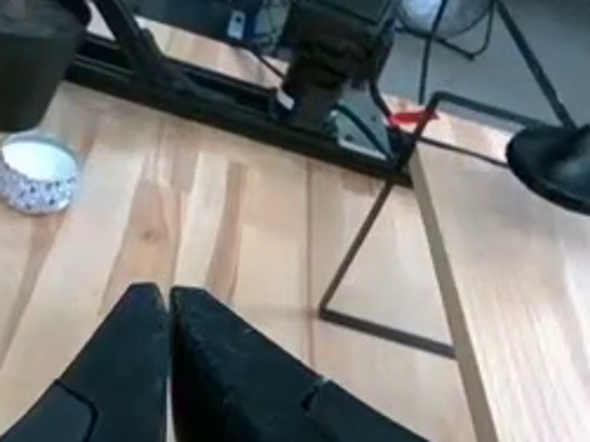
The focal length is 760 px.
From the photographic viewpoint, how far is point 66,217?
21.00 inches

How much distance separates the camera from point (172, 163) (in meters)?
0.635

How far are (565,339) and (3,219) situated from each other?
344 millimetres

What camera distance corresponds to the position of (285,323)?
0.539 m

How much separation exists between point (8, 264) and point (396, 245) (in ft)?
1.058

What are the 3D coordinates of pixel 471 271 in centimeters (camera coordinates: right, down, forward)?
(8.0, 2.4, 39.7)

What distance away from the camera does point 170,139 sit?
2.174ft

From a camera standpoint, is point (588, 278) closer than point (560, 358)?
No

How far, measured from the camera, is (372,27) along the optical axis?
652 mm

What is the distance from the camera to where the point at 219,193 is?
0.627 metres

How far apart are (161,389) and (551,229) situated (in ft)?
1.354

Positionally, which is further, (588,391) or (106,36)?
(106,36)

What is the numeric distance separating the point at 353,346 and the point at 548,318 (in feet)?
0.589

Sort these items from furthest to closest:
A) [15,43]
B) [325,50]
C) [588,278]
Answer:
[325,50] > [15,43] > [588,278]

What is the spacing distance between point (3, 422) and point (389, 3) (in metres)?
0.445

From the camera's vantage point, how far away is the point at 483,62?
11.807ft

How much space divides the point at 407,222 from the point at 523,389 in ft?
1.194

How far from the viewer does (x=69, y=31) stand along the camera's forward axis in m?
0.548

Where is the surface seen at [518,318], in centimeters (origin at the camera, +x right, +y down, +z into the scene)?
(9.7, 4.4, 38.1)

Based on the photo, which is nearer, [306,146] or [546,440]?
[546,440]

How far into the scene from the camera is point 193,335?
0.089 meters

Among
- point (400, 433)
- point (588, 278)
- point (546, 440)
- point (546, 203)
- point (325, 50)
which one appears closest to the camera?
point (400, 433)

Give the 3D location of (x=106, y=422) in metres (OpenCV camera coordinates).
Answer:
(-0.016, 0.018, 0.066)
